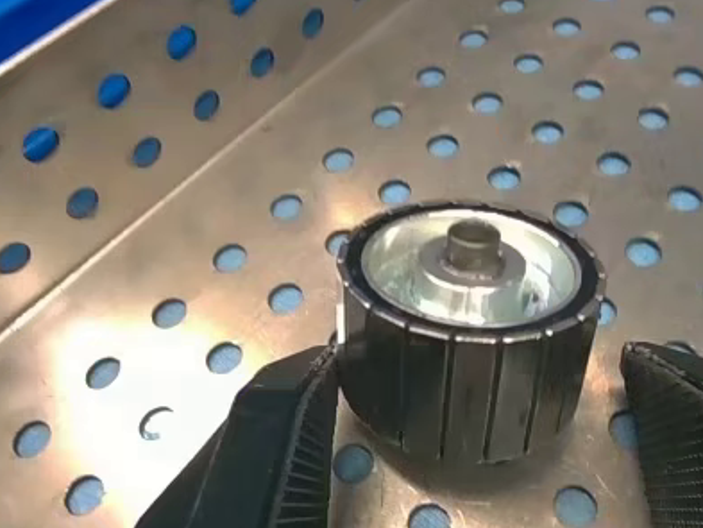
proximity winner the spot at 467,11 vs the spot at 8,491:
the spot at 8,491
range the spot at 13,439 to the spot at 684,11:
170 millimetres
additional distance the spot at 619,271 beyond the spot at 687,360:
32 millimetres
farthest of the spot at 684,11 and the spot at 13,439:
the spot at 684,11
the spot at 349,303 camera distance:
99 millimetres
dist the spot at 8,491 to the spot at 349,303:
65 millimetres
